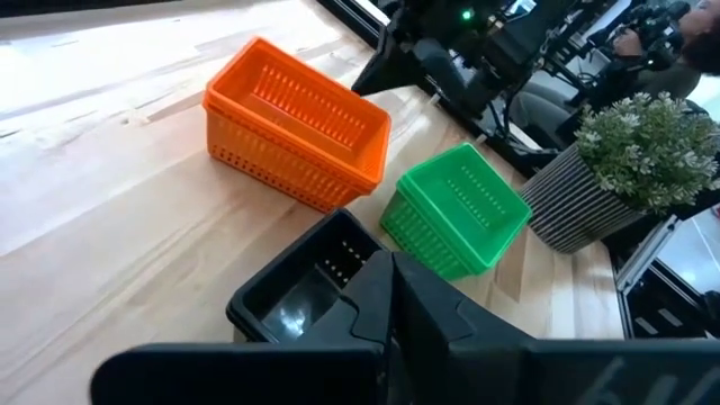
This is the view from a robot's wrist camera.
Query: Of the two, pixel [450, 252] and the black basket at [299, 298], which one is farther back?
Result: pixel [450, 252]
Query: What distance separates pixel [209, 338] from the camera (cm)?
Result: 23.7
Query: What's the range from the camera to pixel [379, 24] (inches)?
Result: 27.1
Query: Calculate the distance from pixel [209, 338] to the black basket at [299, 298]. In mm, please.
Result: 69
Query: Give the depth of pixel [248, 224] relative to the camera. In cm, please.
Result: 30.3
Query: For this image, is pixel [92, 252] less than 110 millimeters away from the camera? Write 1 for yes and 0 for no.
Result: 0
